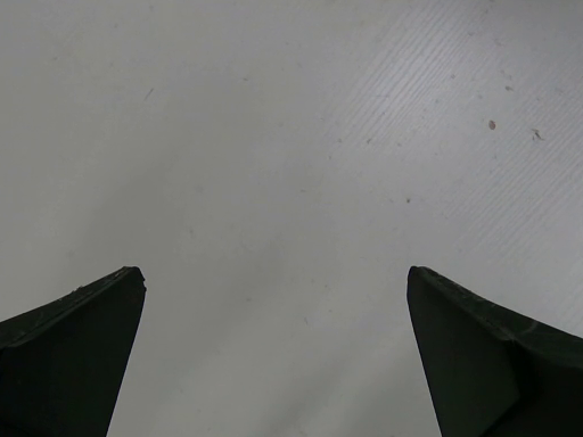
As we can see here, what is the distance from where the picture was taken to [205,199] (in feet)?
1.115

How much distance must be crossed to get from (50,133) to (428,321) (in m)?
0.366

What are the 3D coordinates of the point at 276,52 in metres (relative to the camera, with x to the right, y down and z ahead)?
(-0.011, -0.120, 0.325)

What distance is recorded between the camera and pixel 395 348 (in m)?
0.302

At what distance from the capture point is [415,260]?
29.9 cm

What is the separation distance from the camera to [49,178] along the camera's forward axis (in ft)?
1.244

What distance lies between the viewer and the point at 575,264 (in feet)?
0.897

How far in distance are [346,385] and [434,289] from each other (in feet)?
0.696

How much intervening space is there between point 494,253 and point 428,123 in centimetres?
9.5

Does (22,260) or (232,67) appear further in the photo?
(22,260)

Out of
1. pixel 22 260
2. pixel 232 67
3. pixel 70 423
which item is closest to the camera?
pixel 70 423

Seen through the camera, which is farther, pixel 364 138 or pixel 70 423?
pixel 364 138

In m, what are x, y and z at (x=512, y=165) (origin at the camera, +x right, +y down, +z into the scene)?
(0.141, -0.034, 0.283)

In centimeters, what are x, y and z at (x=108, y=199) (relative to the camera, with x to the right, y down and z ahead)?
(-15.0, -1.5, 36.3)

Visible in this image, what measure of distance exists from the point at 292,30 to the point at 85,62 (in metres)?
0.178

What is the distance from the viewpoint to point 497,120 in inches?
11.23

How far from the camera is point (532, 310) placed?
0.918ft

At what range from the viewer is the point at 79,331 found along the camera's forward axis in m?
0.107

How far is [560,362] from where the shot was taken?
6.9 cm

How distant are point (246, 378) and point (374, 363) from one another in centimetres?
9.6

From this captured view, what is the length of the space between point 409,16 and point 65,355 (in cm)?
29.1

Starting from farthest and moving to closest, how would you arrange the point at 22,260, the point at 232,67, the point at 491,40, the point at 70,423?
the point at 22,260 → the point at 232,67 → the point at 491,40 → the point at 70,423

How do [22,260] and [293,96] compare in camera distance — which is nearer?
[293,96]
